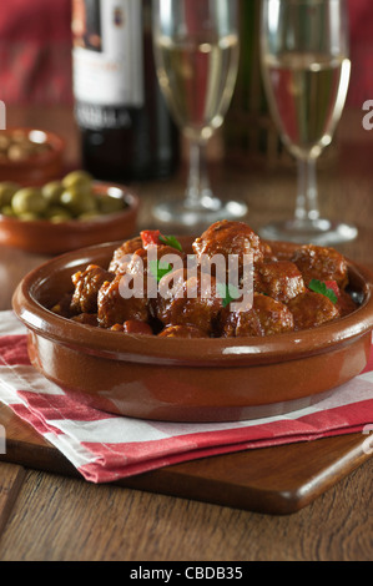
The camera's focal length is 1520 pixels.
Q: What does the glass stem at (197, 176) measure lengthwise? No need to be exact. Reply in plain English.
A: 5 cm or so.
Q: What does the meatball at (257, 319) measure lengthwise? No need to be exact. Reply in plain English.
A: 3 cm or so.
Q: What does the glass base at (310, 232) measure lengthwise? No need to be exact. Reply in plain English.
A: 6 cm or so.
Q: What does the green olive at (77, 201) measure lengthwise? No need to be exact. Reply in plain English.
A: 2 cm or so.
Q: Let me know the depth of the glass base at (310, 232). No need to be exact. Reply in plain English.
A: Approximately 98 cm.
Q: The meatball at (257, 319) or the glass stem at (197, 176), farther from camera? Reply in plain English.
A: The glass stem is further.
